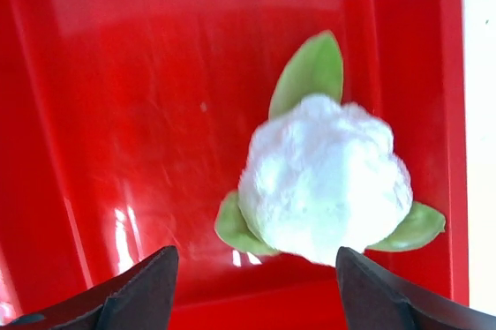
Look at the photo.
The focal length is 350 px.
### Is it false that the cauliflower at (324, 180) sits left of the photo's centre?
yes

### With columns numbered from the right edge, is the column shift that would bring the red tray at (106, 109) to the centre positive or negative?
negative

